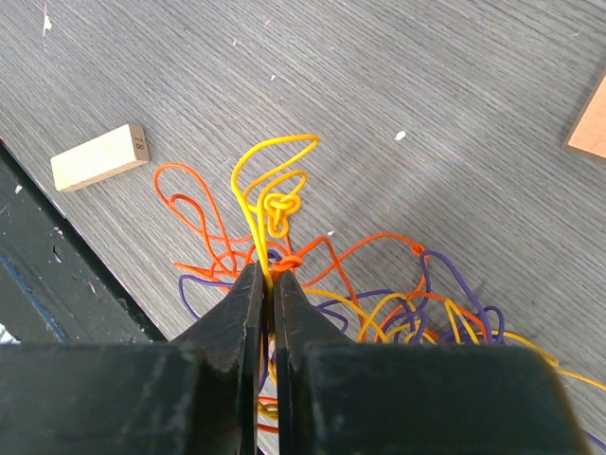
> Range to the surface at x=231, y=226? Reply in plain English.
I'd estimate 0.247 meters.
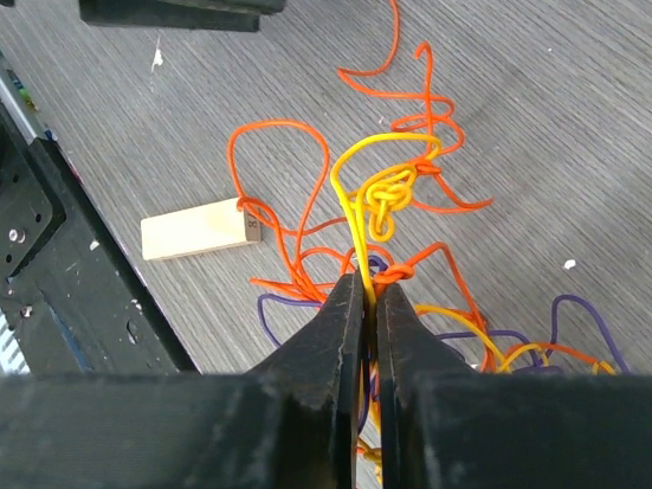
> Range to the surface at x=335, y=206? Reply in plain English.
I'd estimate 0.266 meters.
